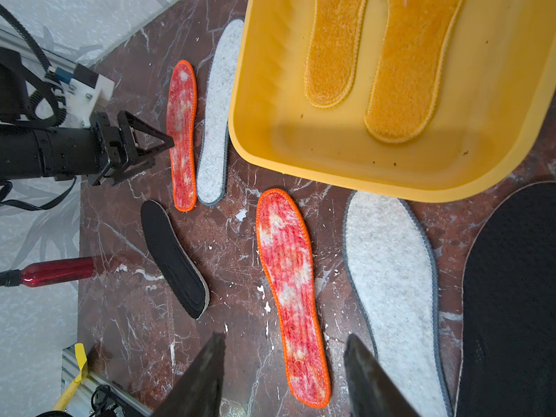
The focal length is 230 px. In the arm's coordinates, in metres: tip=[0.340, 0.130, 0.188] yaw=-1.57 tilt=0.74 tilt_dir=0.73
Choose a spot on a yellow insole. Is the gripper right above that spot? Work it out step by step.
Yellow insole: at (339, 15)
Going straight down, the gripper lands at: (369, 273)
Offset right in the image ~ -0.023 m
Offset up in the image ~ 0.260 m
Image right, in the arm's axes = (cos(yaw), sin(yaw)) = (cos(-1.57), sin(-1.57)) = (0.001, -1.000)
Image up, in the arm's axes = (-sin(yaw), cos(yaw)) = (1.000, 0.001)
Move = offset right * image right + offset up * image up = -0.023 * (0.001, -1.000) + 0.260 * (1.000, 0.001) = (0.260, 0.023) m
Goal = tip + move = (0.340, 0.130) + (0.260, 0.023) = (0.600, 0.153) m
Length of the move = sqrt(0.260**2 + 0.023**2) = 0.261 m
Lined up (within 0.02 m)? 0.261 >= 0.02, so no
